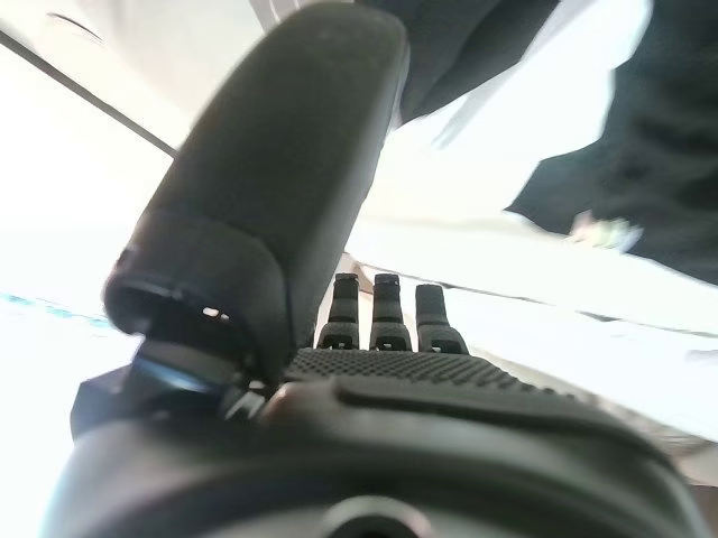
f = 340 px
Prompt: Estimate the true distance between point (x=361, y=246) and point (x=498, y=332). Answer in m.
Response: 0.52 metres

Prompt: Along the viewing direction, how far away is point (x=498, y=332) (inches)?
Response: 42 inches

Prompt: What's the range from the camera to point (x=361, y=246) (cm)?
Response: 101 centimetres

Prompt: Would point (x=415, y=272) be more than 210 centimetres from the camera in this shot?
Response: no

